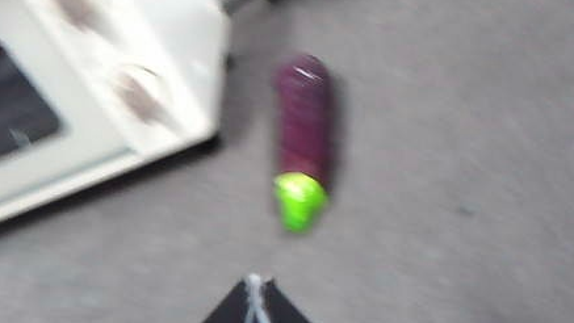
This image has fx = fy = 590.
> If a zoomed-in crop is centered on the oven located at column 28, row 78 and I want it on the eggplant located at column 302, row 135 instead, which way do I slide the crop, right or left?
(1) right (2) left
(1)
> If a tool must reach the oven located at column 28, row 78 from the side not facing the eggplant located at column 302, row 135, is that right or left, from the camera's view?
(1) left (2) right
(1)
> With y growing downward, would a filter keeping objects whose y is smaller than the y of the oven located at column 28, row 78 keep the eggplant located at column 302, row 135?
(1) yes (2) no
(2)
